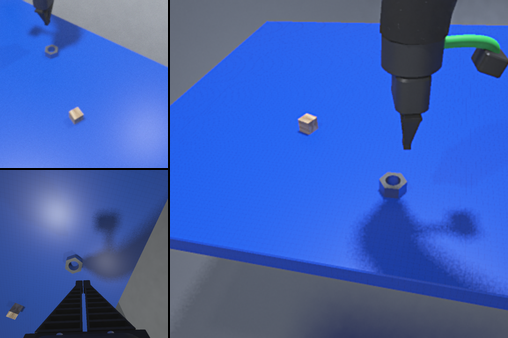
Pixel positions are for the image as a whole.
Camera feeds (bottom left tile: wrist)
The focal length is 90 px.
Relative to where the hand is now, is the cube left or right? left
The nut is on the left or the right of the end effector? left
Can you tell how far the cube is from the camera (centimetres)? 26.2
Find the distance between the nut and the camera. I need it in centimetres. 22.6
As the gripper's camera sees it, which way, up or down, to aim at the cube? down
